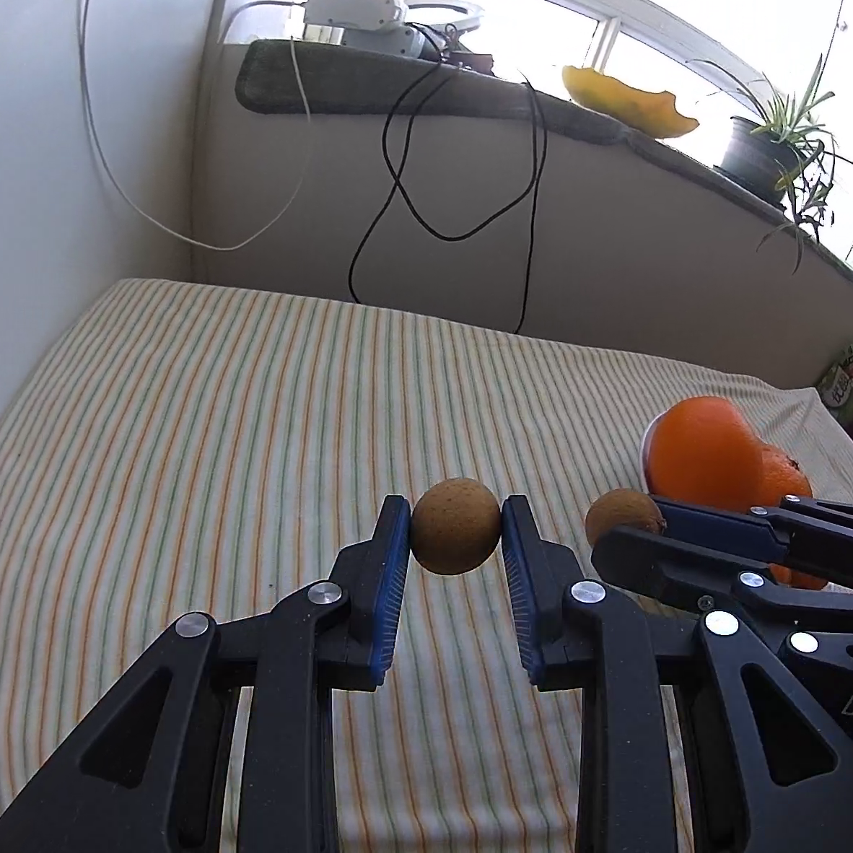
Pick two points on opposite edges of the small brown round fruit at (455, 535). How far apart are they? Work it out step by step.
Actual span ≈ 2.5 cm
Endpoints: (455, 478), (455, 574)
Span in pixels = 574 − 478 = 96 px
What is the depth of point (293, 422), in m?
0.226
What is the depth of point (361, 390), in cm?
25.8
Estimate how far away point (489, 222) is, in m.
0.464
